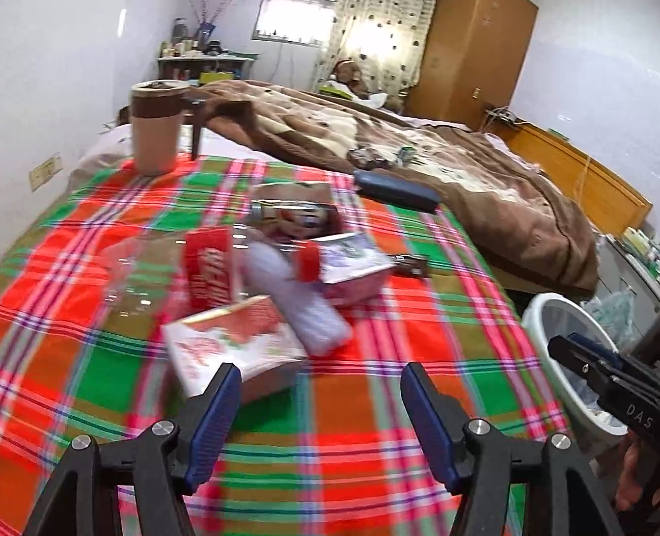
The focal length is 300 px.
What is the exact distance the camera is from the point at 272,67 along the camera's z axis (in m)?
2.170

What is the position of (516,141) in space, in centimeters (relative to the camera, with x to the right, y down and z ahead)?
(125.7, -88.1, 163.2)

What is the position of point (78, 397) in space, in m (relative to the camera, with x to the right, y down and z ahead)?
(-0.158, 0.078, 0.126)

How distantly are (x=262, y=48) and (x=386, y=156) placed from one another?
207.0cm

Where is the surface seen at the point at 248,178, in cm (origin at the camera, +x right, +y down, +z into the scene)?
(-11.4, -12.7, 40.3)

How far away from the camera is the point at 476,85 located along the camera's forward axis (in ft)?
5.592

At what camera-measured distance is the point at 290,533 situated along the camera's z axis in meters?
0.106

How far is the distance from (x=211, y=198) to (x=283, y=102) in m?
0.952

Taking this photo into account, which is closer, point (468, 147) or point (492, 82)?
point (468, 147)

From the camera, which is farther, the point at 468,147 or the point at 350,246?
the point at 468,147

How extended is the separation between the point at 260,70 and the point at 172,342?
2.734 meters

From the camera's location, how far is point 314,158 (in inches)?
25.56

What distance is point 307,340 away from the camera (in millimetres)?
192

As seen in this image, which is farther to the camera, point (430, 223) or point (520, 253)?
point (520, 253)

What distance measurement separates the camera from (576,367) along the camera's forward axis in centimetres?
14.4

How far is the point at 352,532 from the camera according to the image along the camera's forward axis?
112mm

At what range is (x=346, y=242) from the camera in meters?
0.259

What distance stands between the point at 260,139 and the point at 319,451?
0.735m

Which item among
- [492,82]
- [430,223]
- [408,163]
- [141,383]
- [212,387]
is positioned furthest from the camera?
[492,82]

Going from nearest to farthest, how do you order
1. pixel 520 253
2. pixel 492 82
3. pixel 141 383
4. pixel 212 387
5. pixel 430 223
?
pixel 212 387
pixel 141 383
pixel 430 223
pixel 520 253
pixel 492 82

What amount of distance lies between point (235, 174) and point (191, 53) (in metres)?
2.234

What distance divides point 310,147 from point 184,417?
30.25 inches

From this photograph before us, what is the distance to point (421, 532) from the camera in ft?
0.379
